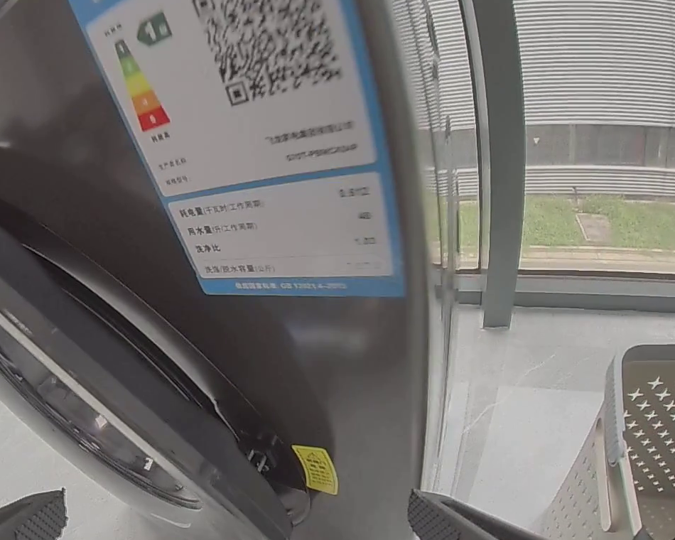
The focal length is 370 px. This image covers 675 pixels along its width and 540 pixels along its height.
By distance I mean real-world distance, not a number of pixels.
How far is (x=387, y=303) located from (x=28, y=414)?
0.492 meters

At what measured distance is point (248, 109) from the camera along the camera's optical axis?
7.9 cm

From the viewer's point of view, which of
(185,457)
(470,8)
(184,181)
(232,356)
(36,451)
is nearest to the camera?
(184,181)

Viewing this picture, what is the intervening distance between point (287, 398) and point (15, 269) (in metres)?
0.122

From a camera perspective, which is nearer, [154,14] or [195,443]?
[154,14]

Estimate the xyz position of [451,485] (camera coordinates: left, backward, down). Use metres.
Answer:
(-0.220, -0.602, 0.368)

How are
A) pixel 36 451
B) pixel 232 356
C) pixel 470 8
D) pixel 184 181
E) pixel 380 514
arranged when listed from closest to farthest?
pixel 184 181 → pixel 232 356 → pixel 380 514 → pixel 470 8 → pixel 36 451

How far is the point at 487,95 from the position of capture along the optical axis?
632 mm

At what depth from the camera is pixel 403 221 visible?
8.9cm

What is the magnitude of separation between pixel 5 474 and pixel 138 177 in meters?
1.177

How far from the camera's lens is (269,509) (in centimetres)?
15.2

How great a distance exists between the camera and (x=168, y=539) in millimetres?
542

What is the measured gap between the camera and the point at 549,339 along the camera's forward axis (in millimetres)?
839

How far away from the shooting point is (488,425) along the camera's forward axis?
0.691 m

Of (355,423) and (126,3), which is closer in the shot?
(126,3)

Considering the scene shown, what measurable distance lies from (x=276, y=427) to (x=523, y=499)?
0.613 metres

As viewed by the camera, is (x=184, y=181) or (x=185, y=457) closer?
(x=184, y=181)

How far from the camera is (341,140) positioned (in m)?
0.080

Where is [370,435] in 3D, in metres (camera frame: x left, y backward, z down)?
(-0.016, -0.146, 0.067)

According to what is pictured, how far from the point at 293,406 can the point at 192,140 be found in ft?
0.366

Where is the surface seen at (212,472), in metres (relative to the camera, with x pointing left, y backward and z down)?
(0.045, -0.124, 0.079)

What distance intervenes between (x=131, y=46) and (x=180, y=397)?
0.125 m

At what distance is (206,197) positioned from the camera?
0.315ft
